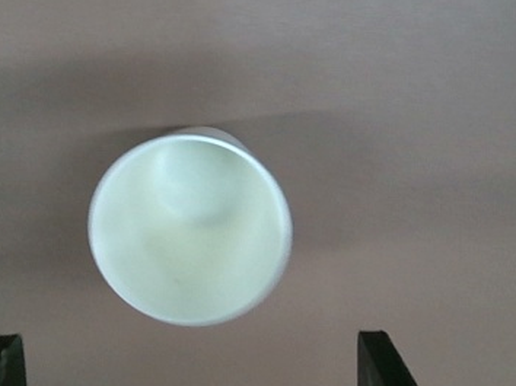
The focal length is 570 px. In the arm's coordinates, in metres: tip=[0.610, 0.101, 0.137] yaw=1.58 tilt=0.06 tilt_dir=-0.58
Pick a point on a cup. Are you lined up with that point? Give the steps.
Cup: at (190, 222)
Spot straight below the gripper: (212, 210)
Error right in the image ≈ -0.012 m
Error up in the image ≈ -0.006 m
Image right, in the arm's axes = (cos(yaw), sin(yaw)) = (cos(1.58), sin(1.58)) = (-0.009, 1.000)
Image up, in the arm's axes = (-sin(yaw), cos(yaw)) = (-1.000, -0.009)
Move = error right * image right + error up * image up = -0.012 * (-0.009, 1.000) + (-0.006) * (-1.000, -0.009) = (0.006, -0.012) m
Goal = tip + move = (0.610, 0.101) + (0.006, -0.012) = (0.616, 0.089) m
Length of the move = sqrt(0.006^2 + (-0.012)^2) = 0.013 m
Lined up (within 0.02 m)? 0.013 < 0.02, so yes
